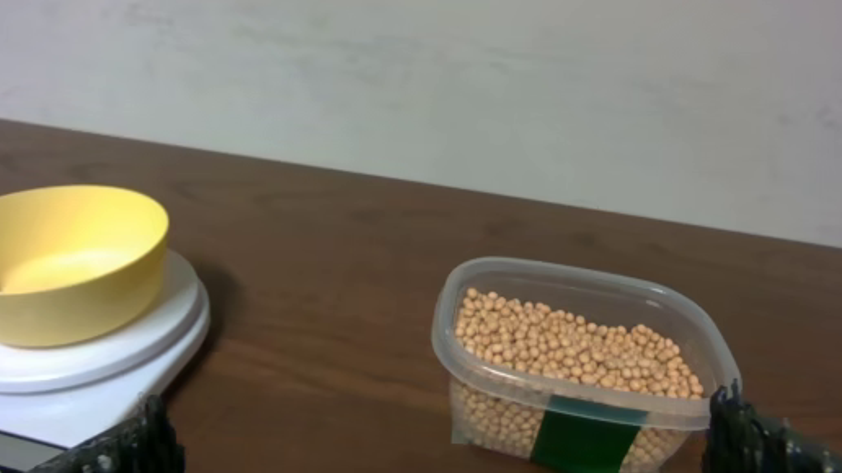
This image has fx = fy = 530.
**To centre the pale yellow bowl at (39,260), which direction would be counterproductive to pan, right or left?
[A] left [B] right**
[B]

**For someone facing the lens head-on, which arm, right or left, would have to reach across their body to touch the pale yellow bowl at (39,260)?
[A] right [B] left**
[B]

